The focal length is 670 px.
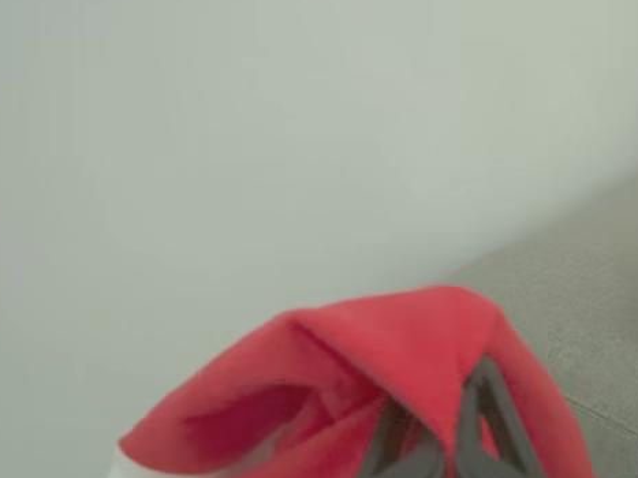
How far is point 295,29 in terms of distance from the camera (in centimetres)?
56.4

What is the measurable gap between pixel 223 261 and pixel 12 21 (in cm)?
23.3

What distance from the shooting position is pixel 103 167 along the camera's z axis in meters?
0.508

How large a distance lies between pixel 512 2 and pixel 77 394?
554 mm

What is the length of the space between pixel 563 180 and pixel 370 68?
36.9cm

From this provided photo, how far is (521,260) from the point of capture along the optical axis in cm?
59.6

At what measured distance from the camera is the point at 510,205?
809 millimetres

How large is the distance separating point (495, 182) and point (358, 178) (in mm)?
211

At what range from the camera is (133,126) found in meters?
0.512

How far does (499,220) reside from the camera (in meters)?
0.805

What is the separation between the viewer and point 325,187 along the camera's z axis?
63.5 centimetres

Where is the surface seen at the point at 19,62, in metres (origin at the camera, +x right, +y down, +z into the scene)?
(-0.179, -0.108, 0.457)

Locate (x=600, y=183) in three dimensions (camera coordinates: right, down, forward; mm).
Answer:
(404, -82, 912)

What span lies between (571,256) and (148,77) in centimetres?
37.5

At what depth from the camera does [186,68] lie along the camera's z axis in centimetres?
52.2

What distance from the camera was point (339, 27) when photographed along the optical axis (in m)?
0.588

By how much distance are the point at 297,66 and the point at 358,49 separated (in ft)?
0.217

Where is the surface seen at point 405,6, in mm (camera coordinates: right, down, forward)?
(80, -212, 619)
